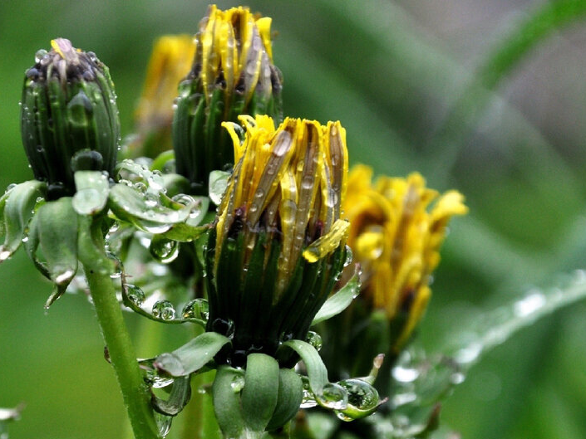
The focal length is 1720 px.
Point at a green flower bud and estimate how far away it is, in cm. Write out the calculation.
Location: (277, 235)
Edge pixels: (243, 364), (301, 119)
Span in the image = √((301 - 243)² + (364 - 119)²) = 252 px
Real span ≈ 2.3 cm
Distance from the camera = focal length × real span / span in the image = 1720 × 2.3 / 252 = 15.7 cm
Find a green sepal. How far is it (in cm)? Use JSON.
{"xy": [57, 243], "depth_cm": 15.3}
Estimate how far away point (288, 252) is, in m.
0.158
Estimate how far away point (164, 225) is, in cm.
15.7
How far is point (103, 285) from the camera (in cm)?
15.6
